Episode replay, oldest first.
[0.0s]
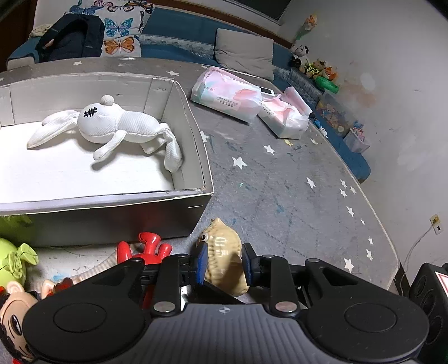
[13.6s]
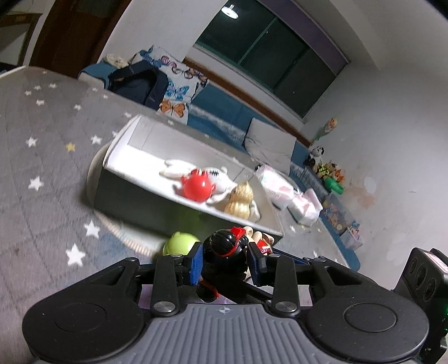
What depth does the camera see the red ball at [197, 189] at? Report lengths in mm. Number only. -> 339
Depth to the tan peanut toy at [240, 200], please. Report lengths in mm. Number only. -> 370
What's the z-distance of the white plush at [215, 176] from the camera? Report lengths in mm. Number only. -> 390
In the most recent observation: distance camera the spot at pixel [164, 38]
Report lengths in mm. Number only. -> 1456
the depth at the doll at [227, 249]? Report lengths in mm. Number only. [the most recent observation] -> 147
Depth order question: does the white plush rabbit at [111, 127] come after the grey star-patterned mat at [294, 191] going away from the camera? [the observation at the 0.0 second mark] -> no
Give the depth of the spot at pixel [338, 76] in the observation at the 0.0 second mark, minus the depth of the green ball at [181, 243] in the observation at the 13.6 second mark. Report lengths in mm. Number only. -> 1458
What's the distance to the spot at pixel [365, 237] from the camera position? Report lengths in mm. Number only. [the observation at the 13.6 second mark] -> 1820
